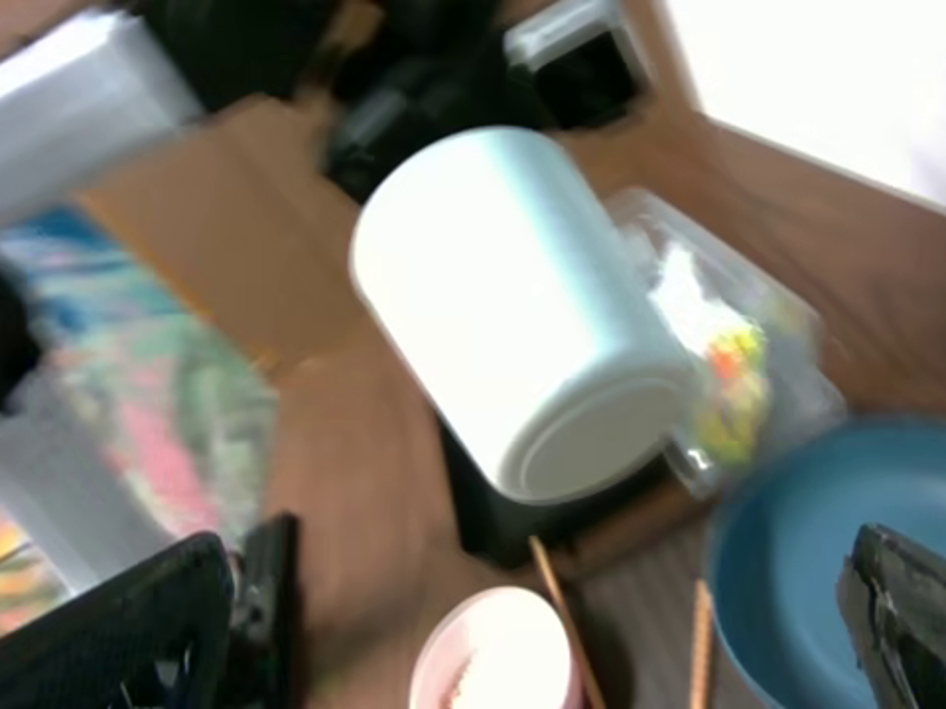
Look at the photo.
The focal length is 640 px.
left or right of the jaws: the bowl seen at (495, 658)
Left
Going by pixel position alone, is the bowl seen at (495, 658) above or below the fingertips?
Below
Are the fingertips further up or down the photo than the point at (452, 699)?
Up
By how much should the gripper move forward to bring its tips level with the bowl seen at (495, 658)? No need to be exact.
About 26 centimetres
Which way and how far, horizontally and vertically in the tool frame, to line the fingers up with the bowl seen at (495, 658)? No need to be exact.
2 centimetres to the left / 32 centimetres down
